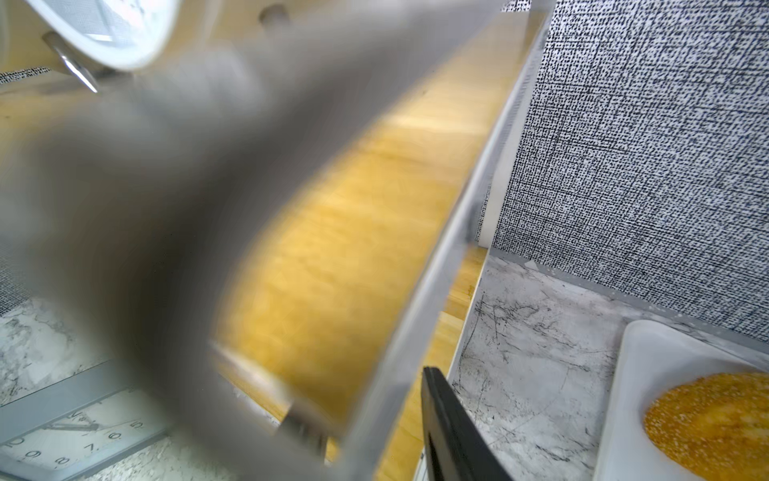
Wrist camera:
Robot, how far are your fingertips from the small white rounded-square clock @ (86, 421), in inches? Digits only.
14.8
